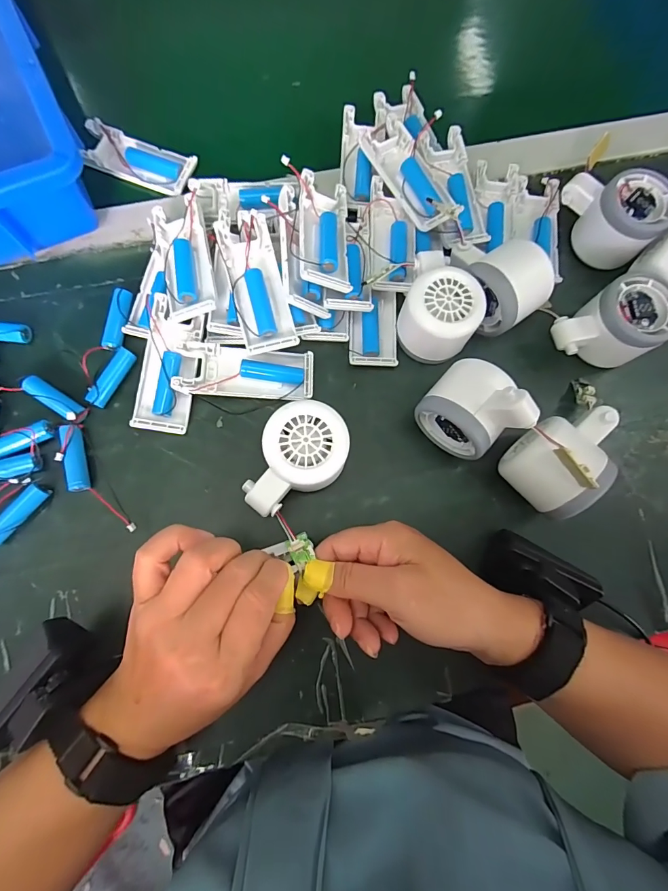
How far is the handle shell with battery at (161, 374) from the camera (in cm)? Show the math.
Endpoints: (165, 295), (143, 430)
Physical size ≈ 10.7 cm
Size in pixels = √((165 − 143)² + (430 − 295)²) = 137 px
Focal length ≈ 400 px
Distance from the camera = focal length × physical size / size in pixels = 400 × 10.7 / 137 = 31.2 cm
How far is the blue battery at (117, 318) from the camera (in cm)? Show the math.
Endpoints: (124, 288), (109, 349)
Physical size ≈ 5.1 cm
Size in pixels = √((124 − 109)² + (349 − 288)²) = 63 px
Distance from the camera = focal length × physical size / size in pixels = 400 × 5.1 / 63 = 32.4 cm
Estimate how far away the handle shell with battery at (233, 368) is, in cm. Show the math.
Endpoints: (172, 379), (312, 389)
Physical size ≈ 11.1 cm
Size in pixels = √((312 − 172)² + (389 − 379)²) = 140 px
Distance from the camera = focal length × physical size / size in pixels = 400 × 11.1 / 140 = 31.7 cm
